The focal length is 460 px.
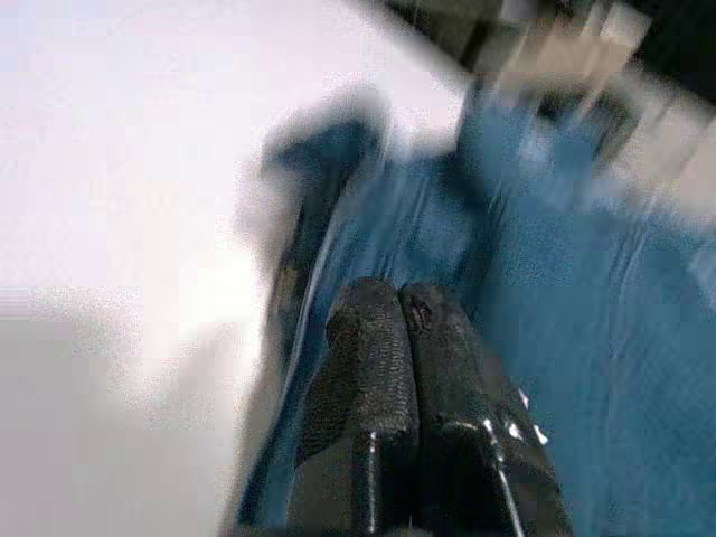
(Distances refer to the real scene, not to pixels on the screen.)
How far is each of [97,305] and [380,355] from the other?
0.377 feet

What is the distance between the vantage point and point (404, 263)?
15.1cm

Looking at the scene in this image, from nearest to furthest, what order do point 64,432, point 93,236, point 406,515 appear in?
point 406,515, point 64,432, point 93,236

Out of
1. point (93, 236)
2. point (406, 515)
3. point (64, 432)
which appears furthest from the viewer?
point (93, 236)

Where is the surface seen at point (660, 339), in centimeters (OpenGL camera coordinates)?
(11.0, -2.5, -16.7)

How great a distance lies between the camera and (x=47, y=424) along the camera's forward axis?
118 mm

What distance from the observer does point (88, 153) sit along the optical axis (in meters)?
0.186

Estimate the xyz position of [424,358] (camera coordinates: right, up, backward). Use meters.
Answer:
(0.010, -0.013, -0.070)

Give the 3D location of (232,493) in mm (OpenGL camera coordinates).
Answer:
(-34, -59, -120)

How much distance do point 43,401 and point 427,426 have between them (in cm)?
11.2

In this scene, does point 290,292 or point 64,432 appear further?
point 290,292

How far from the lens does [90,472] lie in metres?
0.114

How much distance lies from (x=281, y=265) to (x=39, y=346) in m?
0.080

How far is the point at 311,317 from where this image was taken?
13.8 cm

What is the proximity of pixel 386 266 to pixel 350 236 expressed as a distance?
0.015 m

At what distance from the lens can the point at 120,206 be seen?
0.174 m

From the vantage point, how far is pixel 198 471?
0.121 meters

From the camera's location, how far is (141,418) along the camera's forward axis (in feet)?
0.414

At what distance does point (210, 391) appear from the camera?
5.40 inches

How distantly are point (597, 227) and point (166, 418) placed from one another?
18.4cm

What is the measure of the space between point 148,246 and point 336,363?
12.4 cm

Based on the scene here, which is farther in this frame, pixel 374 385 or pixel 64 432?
pixel 64 432

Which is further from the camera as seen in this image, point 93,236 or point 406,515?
point 93,236
